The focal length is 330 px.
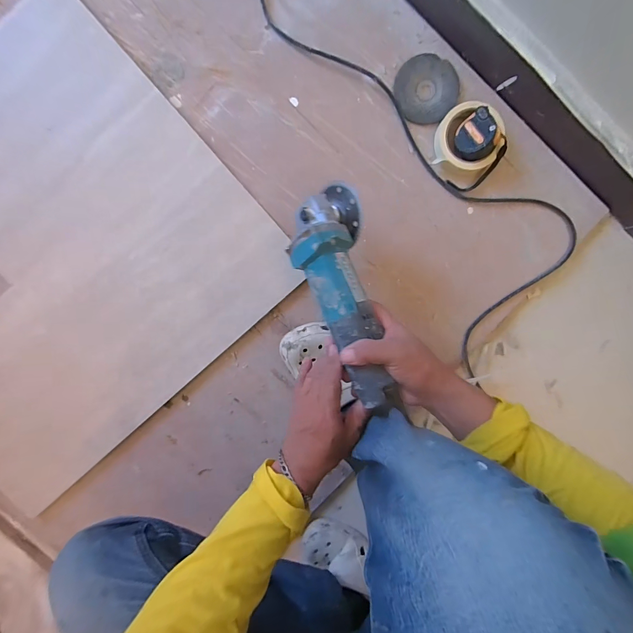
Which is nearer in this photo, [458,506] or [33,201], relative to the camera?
[458,506]

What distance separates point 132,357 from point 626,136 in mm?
801

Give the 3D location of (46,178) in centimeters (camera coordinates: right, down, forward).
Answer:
(-42.9, -21.9, 52.4)

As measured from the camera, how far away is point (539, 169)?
547mm

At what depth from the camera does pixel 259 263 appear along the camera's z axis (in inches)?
21.31

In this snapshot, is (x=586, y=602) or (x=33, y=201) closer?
(x=586, y=602)

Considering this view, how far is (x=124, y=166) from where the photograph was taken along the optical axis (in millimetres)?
533

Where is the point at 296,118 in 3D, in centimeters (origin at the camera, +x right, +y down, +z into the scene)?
(-3.2, -31.9, 53.0)

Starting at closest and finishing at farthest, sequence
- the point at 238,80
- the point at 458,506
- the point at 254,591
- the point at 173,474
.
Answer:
the point at 458,506, the point at 254,591, the point at 238,80, the point at 173,474

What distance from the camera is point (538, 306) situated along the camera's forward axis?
0.571 metres

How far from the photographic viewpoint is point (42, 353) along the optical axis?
55.3cm

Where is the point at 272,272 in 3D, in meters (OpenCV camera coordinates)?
(-0.072, -0.073, 0.541)

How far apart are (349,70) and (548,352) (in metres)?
0.580

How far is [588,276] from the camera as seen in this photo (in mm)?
574

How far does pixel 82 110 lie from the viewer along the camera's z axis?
0.519 m

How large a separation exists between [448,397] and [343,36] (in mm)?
559

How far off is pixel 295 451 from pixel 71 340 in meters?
0.437

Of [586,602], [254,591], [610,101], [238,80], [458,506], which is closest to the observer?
[586,602]

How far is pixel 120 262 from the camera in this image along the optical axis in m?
0.541

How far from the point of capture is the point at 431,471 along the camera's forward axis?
22.0 centimetres

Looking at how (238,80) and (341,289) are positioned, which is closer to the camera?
(341,289)

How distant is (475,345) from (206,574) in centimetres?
50.1

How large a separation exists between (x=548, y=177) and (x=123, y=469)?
2.932 ft
